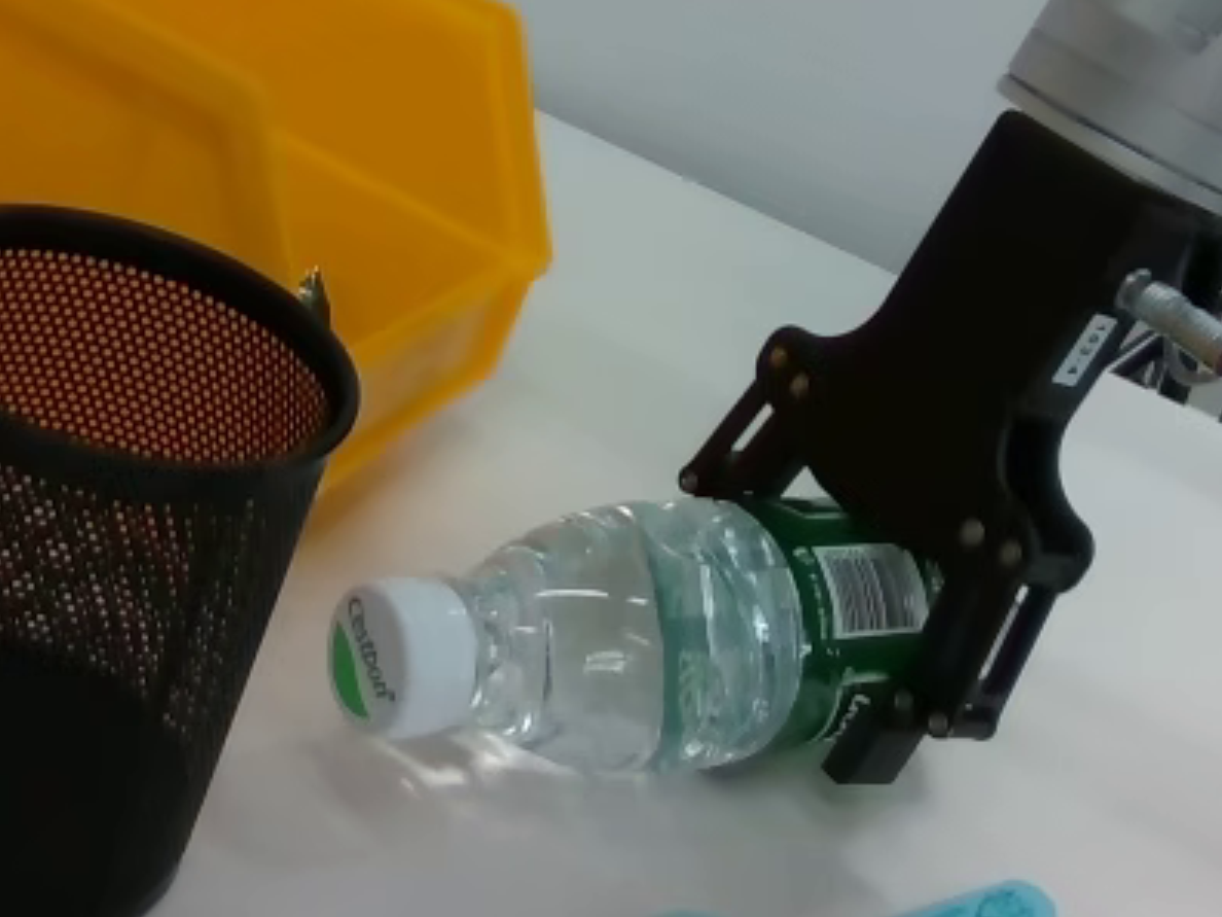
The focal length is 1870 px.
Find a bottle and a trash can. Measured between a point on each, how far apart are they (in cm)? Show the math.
Bottle: pixel (609, 640), depth ≈ 40.0 cm
Trash can: pixel (50, 50), depth ≈ 40.6 cm
Gap in the image plane ≈ 17.4 cm
Depth gap = 40.6 − 40.0 = 0.6 cm
Straight-line distance = √(gap in the image plane² + depth gap²) = √(17.4² + 0.6²) = 17.4 cm
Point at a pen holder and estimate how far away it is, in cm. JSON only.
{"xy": [69, 578], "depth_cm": 28.9}
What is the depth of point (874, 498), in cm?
42.8
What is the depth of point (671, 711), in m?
0.403
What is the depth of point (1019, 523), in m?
0.401
